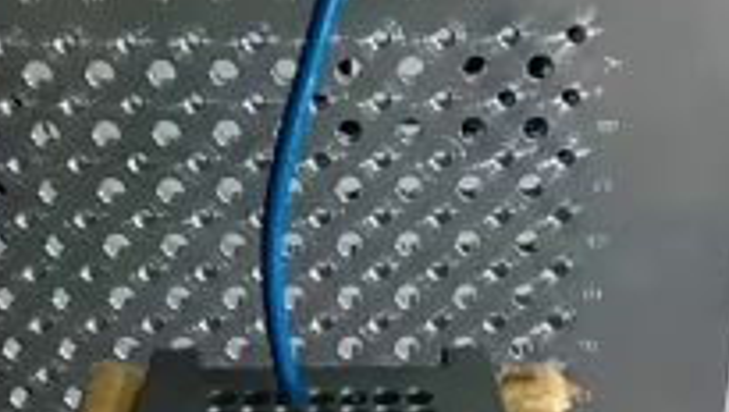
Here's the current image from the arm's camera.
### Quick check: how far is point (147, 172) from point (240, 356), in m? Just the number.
0.075

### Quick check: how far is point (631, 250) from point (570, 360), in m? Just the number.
0.045

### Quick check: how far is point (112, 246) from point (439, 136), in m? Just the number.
0.118

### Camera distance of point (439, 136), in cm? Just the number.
34.9

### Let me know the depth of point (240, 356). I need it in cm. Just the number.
37.7

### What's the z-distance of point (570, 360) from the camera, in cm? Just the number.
37.7

